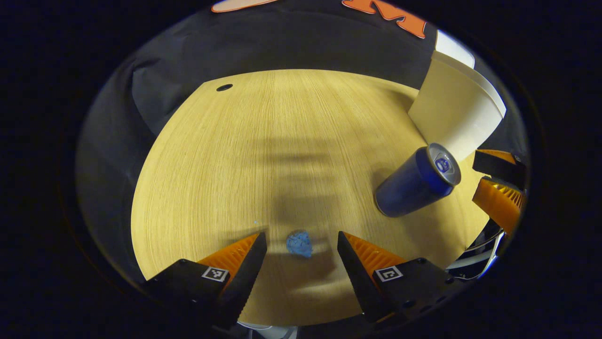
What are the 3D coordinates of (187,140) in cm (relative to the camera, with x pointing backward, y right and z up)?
(-20.7, -20.3, 6.8)

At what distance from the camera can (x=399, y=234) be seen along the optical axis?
0.474ft

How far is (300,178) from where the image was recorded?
18.1 centimetres

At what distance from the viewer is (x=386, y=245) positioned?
0.454 feet

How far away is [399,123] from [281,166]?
0.28 meters

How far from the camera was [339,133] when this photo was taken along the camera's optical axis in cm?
22.3

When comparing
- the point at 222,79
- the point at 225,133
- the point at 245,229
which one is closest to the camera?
the point at 245,229

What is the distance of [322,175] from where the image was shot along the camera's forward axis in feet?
0.60

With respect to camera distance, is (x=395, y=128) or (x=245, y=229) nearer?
(x=245, y=229)

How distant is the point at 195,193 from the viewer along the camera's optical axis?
16.1 centimetres

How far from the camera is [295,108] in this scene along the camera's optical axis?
25.3 cm

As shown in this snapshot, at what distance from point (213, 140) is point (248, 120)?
0.231 ft

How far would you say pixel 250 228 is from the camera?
146 millimetres

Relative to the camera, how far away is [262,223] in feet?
0.49

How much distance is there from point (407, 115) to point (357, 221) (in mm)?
333

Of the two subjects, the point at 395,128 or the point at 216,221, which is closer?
the point at 216,221

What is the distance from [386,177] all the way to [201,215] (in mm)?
248

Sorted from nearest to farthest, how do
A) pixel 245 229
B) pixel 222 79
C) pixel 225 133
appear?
1. pixel 245 229
2. pixel 225 133
3. pixel 222 79

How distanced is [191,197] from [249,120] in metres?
0.17

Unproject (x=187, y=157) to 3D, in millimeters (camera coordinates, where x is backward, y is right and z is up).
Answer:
(-188, -178, 28)

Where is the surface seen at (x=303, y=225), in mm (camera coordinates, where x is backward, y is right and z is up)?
(-151, 3, -62)

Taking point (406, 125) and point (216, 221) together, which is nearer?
point (216, 221)

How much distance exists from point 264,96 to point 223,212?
26.3cm
